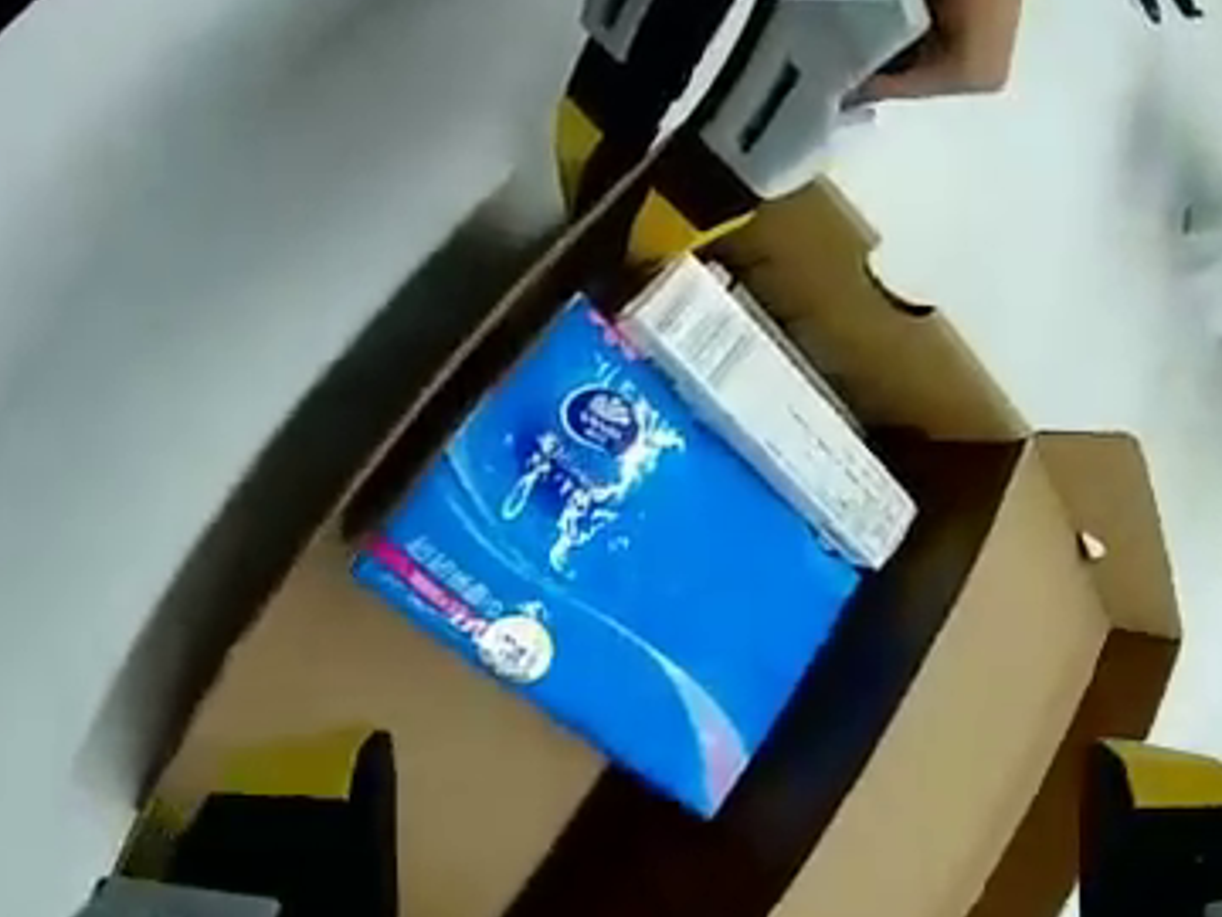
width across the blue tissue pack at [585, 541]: 3.6 inches
